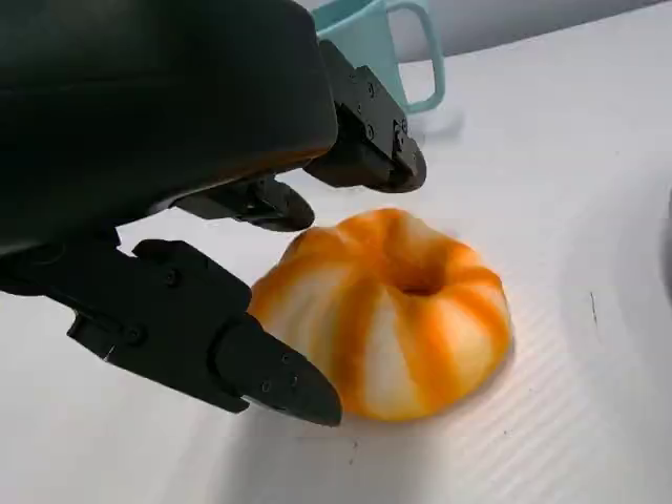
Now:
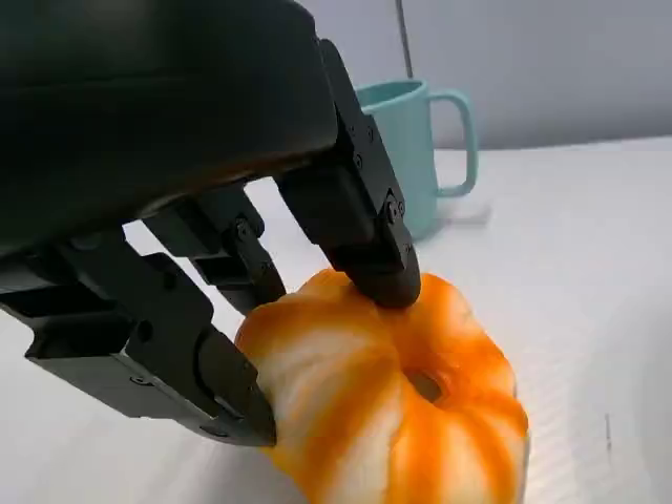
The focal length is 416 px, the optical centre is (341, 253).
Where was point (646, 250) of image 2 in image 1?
[617, 134]
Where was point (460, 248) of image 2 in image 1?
[438, 161]
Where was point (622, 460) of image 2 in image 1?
[606, 329]
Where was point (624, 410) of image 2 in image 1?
[605, 286]
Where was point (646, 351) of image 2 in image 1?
[622, 230]
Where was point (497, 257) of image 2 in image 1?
[475, 165]
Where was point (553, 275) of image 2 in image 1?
[531, 173]
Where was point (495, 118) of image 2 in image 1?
[456, 19]
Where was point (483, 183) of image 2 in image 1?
[452, 92]
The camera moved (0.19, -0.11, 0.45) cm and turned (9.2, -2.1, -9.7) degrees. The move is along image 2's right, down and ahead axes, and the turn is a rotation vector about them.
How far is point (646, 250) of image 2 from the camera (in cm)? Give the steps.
Match in image 1: (617, 134)
Lens distortion: small
Corrected for the turn = (617, 134) rotated by (-9.2, 2.1, 9.7) degrees = (643, 250)
Parallax in x = 643 − 646 = -3 px, too small to triangulate
Depth by eye ≈ 23.0 cm
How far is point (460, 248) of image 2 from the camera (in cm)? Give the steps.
Match in image 1: (438, 161)
Lens distortion: small
Corrected for the turn = (438, 161) rotated by (-9.2, 2.1, 9.7) degrees = (461, 247)
Parallax in x = 461 − 460 = 1 px, too small to triangulate
Depth by eye ≈ 27.3 cm
